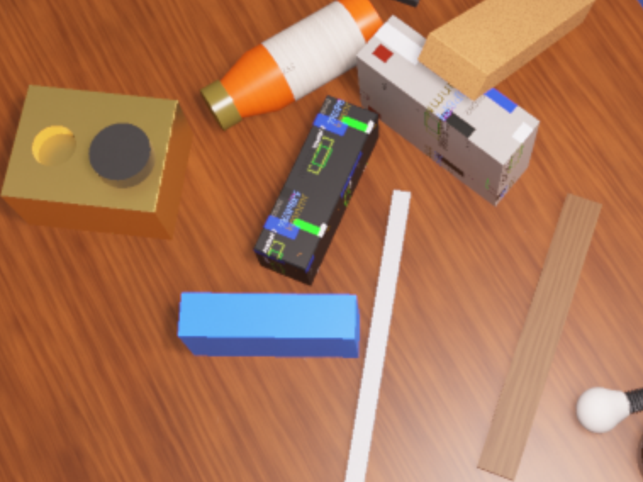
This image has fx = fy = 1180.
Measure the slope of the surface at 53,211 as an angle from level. about 90°
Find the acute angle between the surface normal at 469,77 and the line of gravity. about 55°
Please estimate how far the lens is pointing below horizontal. about 72°
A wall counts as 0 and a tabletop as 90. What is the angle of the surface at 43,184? about 90°
